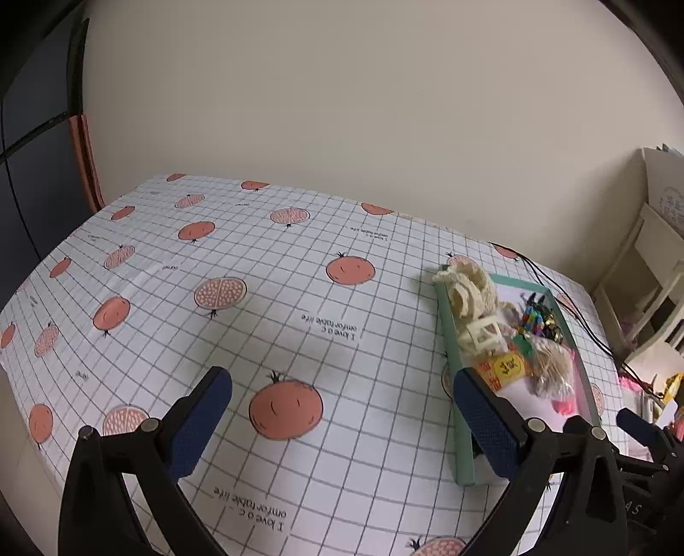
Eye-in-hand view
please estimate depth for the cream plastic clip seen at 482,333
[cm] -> 27.8
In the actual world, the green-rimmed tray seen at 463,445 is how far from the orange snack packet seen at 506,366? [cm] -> 10.5
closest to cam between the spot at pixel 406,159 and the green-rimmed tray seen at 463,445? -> green-rimmed tray seen at 463,445
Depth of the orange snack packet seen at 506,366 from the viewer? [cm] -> 24.6
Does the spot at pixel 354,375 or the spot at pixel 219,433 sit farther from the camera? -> spot at pixel 354,375
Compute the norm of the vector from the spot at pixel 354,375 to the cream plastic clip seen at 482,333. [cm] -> 15.9
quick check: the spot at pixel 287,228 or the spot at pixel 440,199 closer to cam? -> spot at pixel 287,228
